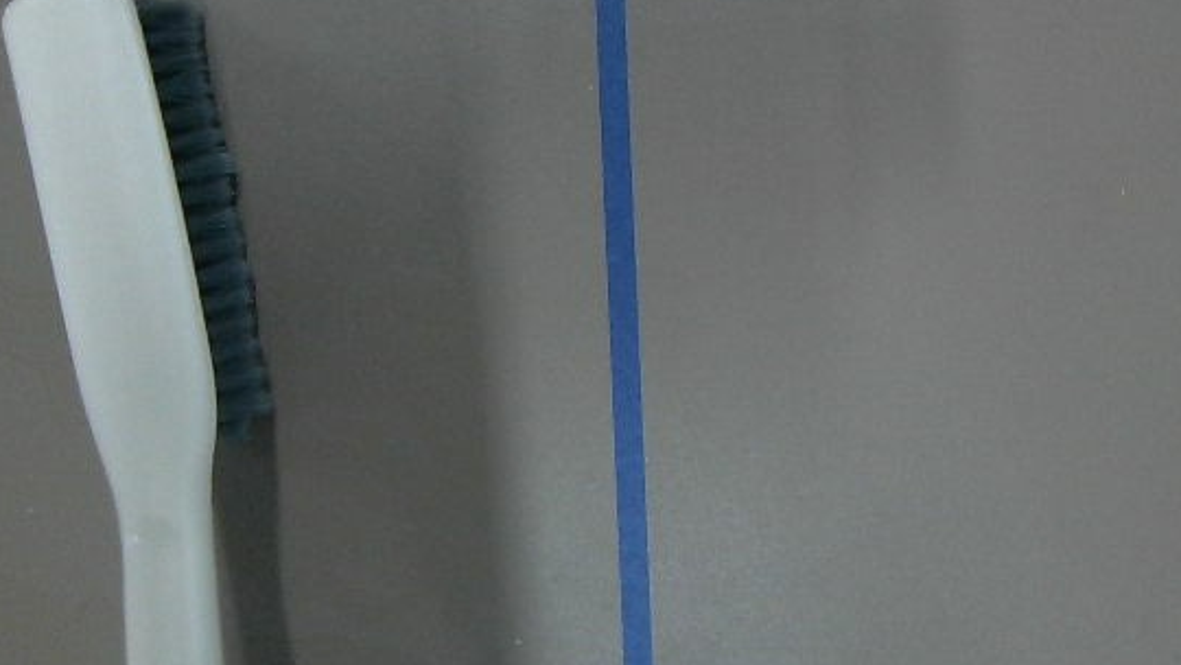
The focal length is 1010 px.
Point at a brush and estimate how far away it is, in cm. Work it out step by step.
Pixel: (123, 132)
Endpoints: (78, 378), (259, 346)
Size in the image = sqrt((259 - 78)^2 + (378 - 346)^2) = 184 px
Physical size: about 5.6 cm
Distance from the camera = focal length * physical size / size in the image = 1010 * 5.6 / 184 = 30.7 cm
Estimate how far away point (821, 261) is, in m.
0.345
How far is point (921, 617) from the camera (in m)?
0.349
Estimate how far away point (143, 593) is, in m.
0.283
